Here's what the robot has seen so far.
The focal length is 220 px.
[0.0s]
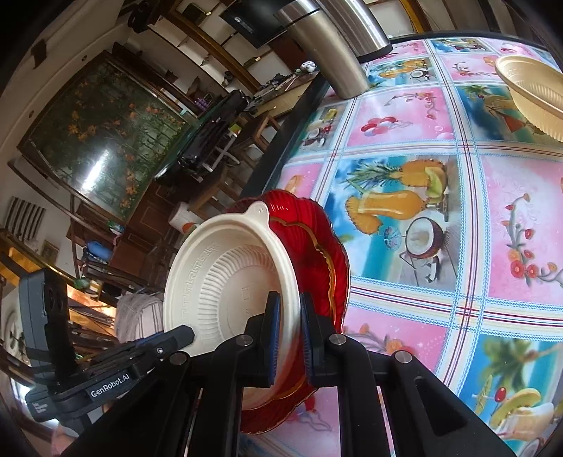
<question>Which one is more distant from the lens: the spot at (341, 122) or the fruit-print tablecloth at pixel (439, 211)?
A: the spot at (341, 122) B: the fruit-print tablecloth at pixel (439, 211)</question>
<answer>A</answer>
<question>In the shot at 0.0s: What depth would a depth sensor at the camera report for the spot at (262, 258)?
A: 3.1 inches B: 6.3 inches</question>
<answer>B</answer>
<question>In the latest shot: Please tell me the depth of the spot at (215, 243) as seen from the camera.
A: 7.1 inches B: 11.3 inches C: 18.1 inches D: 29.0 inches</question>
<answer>A</answer>
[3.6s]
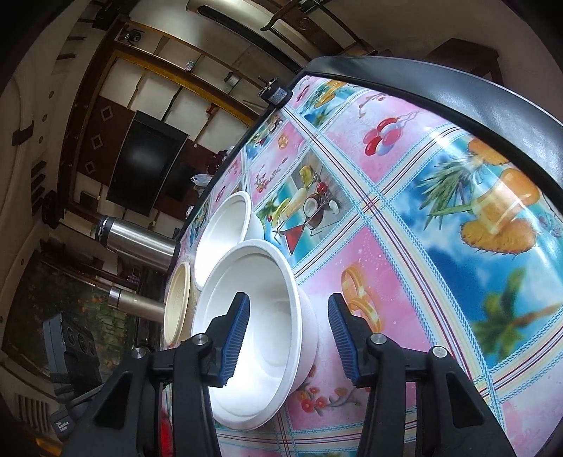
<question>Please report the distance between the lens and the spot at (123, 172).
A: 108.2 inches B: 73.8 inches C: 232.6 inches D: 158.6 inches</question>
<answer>B</answer>
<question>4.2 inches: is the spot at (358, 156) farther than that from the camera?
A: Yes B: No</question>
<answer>A</answer>
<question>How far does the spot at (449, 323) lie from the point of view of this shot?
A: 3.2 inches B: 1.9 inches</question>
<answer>A</answer>
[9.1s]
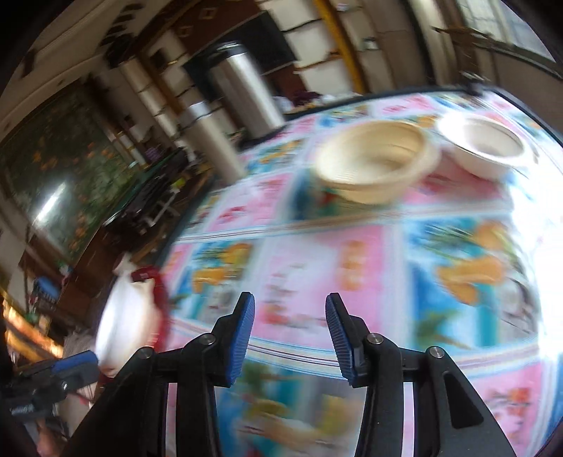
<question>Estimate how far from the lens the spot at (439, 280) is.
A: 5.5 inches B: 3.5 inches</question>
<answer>A</answer>
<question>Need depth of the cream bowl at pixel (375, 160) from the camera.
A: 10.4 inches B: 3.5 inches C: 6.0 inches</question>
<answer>A</answer>
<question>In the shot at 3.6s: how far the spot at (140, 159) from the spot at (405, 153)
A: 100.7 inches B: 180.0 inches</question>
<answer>A</answer>
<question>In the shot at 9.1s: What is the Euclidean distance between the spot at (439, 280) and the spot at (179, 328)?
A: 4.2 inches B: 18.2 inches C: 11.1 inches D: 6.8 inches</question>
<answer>C</answer>
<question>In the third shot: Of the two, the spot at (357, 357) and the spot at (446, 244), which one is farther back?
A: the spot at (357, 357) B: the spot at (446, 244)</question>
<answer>B</answer>
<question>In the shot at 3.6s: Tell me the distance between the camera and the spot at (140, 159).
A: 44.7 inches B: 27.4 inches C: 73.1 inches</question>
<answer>C</answer>
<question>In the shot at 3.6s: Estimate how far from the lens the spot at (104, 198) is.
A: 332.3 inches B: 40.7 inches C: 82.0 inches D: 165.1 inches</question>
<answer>C</answer>
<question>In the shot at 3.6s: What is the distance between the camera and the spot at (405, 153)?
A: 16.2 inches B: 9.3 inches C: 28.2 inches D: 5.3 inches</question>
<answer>D</answer>
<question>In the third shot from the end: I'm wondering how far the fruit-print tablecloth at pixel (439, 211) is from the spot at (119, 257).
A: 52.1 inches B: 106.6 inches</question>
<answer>B</answer>
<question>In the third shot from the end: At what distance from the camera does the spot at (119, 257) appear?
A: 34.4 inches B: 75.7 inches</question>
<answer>B</answer>
